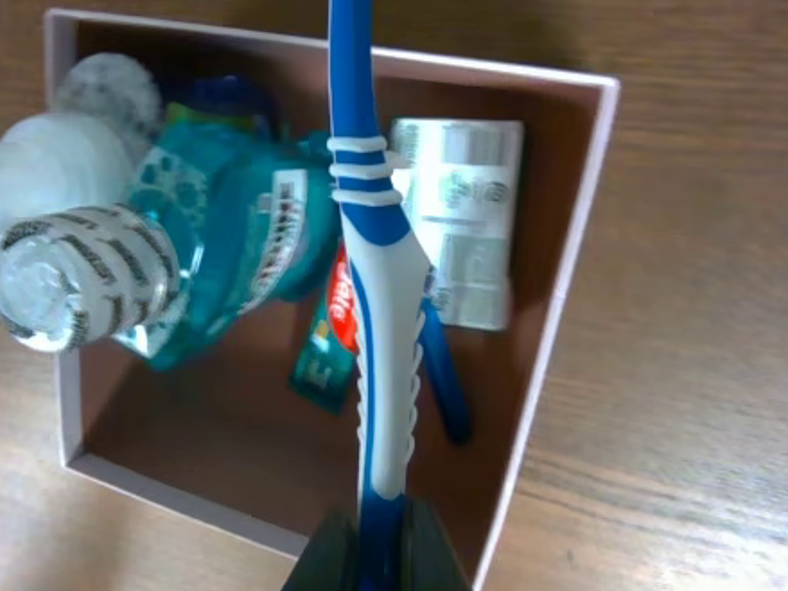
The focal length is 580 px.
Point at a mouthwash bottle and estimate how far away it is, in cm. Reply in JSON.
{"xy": [144, 270], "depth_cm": 14.0}
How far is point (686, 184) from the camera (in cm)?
23.7
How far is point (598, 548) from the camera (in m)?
0.291
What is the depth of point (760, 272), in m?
0.237
